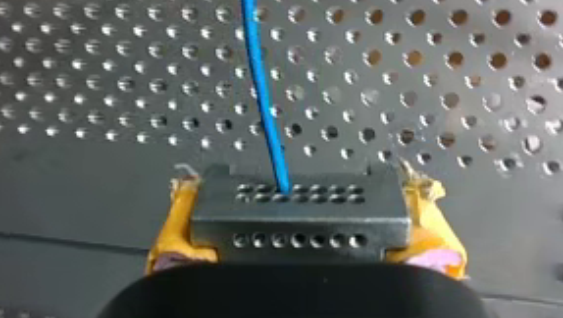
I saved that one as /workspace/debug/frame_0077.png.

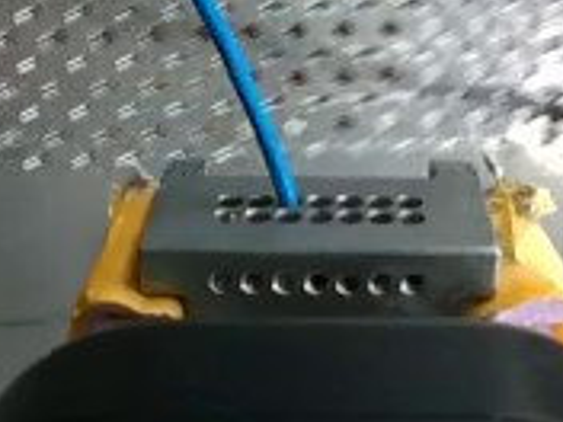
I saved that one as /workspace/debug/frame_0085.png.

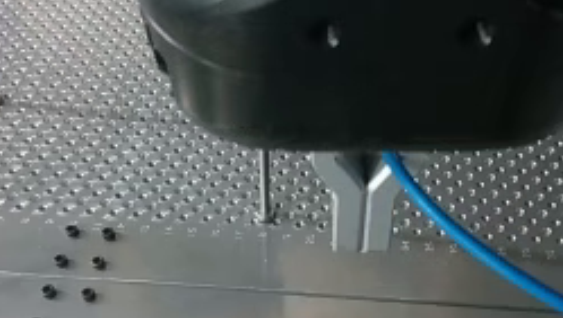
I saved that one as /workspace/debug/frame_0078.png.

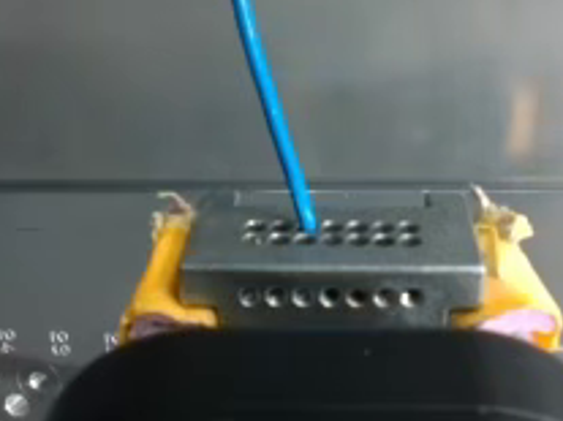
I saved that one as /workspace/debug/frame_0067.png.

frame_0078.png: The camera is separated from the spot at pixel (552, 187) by 614 millimeters.
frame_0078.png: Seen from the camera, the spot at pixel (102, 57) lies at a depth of 743 millimeters.
